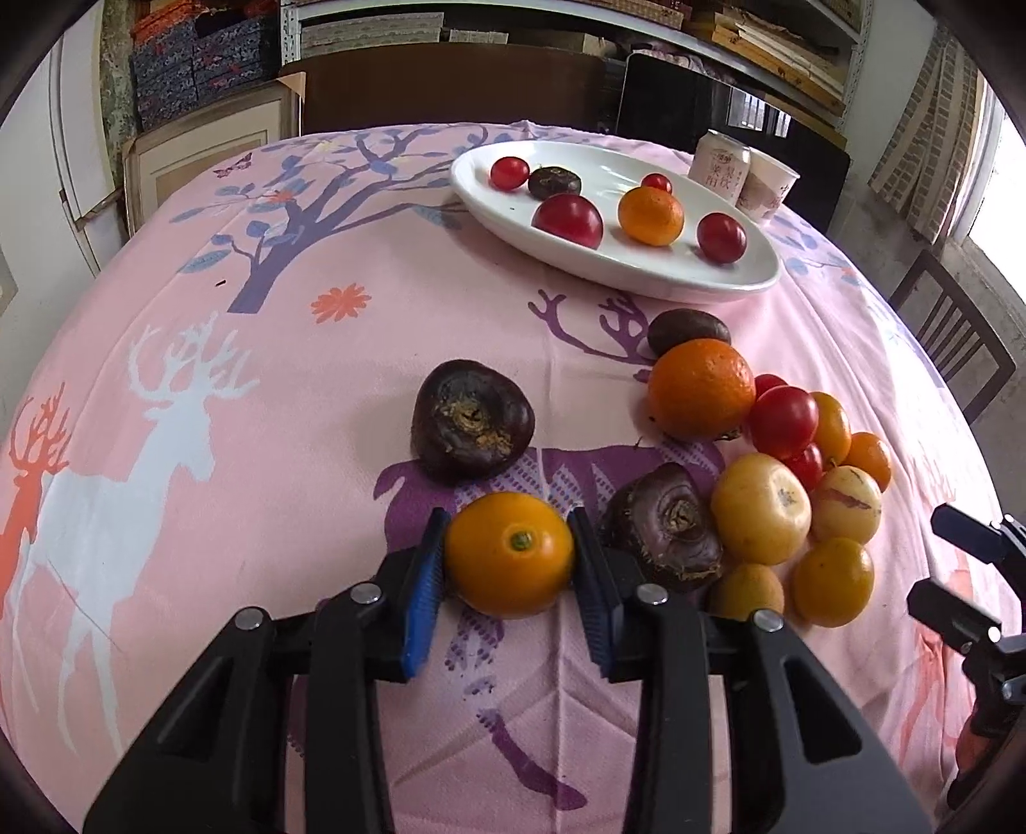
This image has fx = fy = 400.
Width of the small orange citrus fruit at (508, 553) please. Round it.
3 centimetres

Pick the farther one: the white oval plate at (642, 270) or the small orange citrus fruit at (508, 553).
The white oval plate

